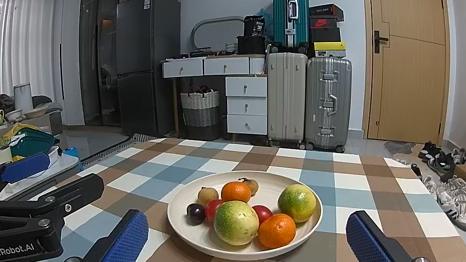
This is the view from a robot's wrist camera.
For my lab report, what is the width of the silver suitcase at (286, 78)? 29.5 centimeters
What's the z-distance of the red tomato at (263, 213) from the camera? 27.6 centimeters
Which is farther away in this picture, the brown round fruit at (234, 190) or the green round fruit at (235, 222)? the brown round fruit
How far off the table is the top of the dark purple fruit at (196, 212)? 2.5 centimeters
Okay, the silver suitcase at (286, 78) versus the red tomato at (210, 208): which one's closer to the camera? the red tomato
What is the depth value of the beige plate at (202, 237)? 27.0 centimeters
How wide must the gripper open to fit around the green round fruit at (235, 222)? 4.7 centimeters
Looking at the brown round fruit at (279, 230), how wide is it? 4.1 centimeters
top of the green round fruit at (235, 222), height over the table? 5.2 centimeters
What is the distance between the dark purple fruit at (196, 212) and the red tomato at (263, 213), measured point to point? 8.4 centimeters
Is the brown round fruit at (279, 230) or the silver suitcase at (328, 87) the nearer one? the brown round fruit
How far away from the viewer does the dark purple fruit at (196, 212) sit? 28.8 centimeters
